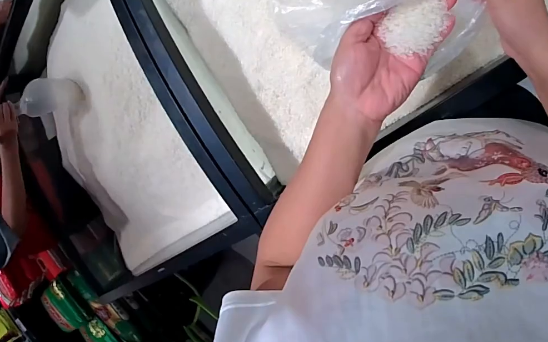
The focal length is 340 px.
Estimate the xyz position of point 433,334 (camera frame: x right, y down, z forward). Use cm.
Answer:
(7.7, 9.2, 15.5)

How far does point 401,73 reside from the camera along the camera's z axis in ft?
0.90

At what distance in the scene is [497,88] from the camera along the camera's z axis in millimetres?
323

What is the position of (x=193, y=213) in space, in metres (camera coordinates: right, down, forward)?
(-0.202, 0.109, 0.838)

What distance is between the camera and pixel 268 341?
0.20 metres

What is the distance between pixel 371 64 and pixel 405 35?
4.1cm

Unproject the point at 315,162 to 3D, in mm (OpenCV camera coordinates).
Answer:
(39, -8, 322)

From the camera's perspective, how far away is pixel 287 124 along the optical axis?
0.54m

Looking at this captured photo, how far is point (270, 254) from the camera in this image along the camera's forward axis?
14.19 inches

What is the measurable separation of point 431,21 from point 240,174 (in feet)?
1.10

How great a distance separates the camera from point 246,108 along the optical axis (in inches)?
21.87

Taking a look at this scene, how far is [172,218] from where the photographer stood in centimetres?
88.0

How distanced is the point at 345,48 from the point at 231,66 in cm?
30.7

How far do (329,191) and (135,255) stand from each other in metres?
0.91

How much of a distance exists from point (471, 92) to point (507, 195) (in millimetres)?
205

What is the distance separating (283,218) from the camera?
350 mm

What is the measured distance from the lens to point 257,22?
19.77 inches
